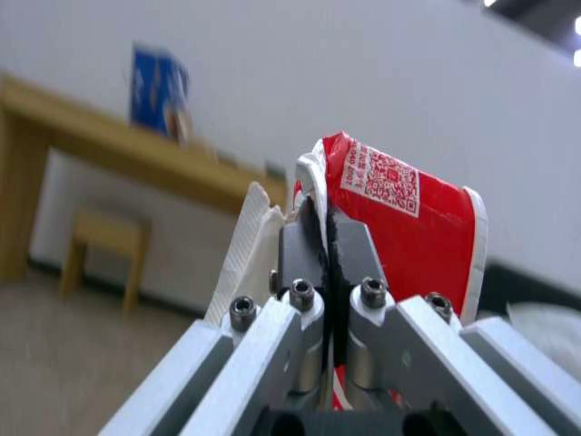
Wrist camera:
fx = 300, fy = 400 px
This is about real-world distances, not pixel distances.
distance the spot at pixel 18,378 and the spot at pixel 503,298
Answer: 8.5 feet.
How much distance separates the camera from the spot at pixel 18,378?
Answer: 3.1 feet.
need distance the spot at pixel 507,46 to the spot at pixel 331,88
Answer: 4.0 feet.
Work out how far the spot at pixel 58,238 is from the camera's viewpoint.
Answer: 5.5 feet.
